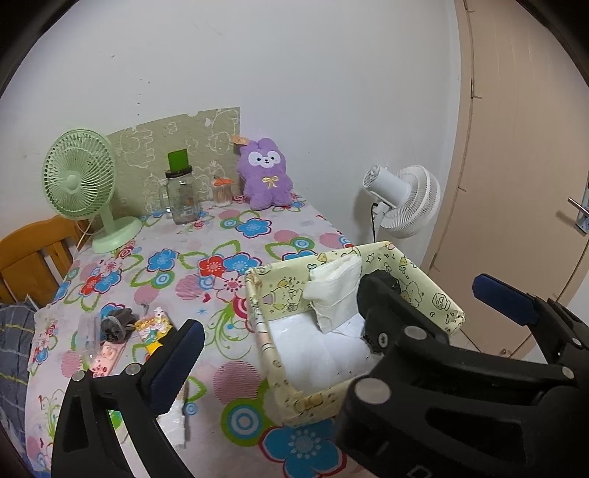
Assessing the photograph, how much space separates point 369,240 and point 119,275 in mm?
1014

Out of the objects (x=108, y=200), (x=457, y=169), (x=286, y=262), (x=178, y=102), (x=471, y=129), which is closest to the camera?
(x=286, y=262)

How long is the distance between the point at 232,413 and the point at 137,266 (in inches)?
14.33

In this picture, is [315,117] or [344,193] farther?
[344,193]

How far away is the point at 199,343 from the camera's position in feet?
0.331

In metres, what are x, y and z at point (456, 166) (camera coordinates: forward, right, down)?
(0.899, 0.834, -0.473)

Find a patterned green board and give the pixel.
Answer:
(177, 147)

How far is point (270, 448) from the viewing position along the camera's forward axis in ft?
0.547

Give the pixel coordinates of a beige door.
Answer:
(523, 147)

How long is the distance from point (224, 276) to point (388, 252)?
26.8cm

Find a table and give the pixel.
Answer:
(236, 257)

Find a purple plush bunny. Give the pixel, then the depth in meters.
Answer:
(266, 174), 0.574 meters

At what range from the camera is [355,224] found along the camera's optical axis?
97.3cm

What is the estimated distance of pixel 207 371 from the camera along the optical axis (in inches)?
9.31

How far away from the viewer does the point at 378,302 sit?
0.293 ft

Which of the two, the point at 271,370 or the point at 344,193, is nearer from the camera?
the point at 271,370

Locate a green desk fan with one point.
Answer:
(79, 176)

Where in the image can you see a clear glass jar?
(180, 195)

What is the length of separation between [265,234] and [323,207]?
42.8 centimetres

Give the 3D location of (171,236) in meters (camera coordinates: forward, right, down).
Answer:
(0.487, -0.302, -0.050)

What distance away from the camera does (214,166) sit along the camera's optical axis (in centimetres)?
62.1

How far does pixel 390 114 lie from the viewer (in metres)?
0.716

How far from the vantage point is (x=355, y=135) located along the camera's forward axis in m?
0.729
